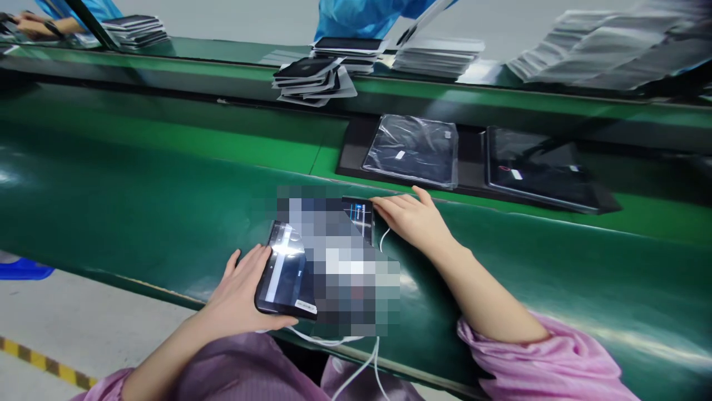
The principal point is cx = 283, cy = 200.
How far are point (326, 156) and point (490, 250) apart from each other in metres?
0.372

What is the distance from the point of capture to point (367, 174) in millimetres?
363

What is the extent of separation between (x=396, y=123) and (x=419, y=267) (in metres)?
0.421

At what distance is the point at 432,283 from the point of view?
0.272 meters

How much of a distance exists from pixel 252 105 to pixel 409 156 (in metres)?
0.502

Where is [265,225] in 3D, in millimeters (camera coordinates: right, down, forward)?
(-34, 61, 326)

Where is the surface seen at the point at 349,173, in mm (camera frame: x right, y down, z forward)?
(140, -78, 375)

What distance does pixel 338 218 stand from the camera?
302 millimetres

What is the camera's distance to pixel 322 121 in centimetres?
49.6

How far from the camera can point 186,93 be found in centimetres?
62.1

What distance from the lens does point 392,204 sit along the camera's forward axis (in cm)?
27.5

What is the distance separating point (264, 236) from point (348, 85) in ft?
2.009

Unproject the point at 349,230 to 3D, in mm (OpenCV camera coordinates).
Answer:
(108, 65, 289)

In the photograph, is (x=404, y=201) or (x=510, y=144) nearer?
(x=404, y=201)

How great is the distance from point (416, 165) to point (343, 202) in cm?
18.8

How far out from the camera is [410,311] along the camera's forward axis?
25.4 cm

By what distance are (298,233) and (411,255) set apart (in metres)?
0.194

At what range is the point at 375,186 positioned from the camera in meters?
0.361

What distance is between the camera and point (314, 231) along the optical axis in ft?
0.953
